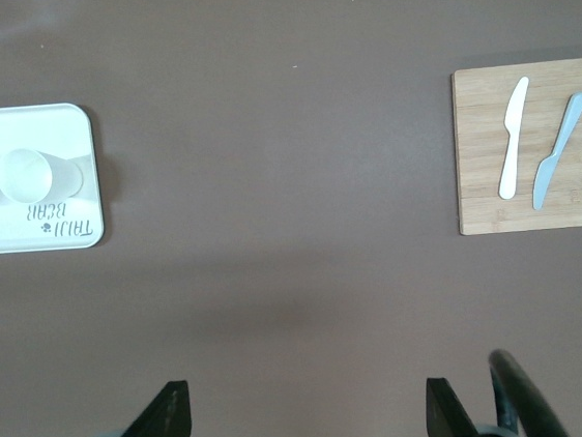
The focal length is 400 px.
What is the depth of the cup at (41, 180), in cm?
55.5
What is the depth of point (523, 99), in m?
0.57
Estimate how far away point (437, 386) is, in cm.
13.8
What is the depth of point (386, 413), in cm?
64.5
